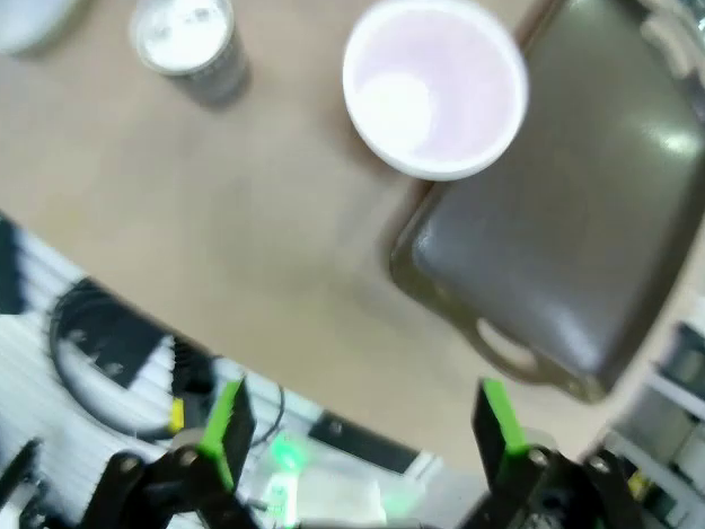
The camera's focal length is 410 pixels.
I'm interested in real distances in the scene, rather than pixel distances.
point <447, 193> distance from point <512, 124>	0.112 meters
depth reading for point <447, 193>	0.311 meters
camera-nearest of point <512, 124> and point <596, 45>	point <512, 124>
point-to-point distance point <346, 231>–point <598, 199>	0.234 meters
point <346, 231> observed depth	0.312 meters
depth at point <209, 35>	0.168 meters
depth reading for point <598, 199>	0.328 meters
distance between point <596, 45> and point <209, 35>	0.340 meters
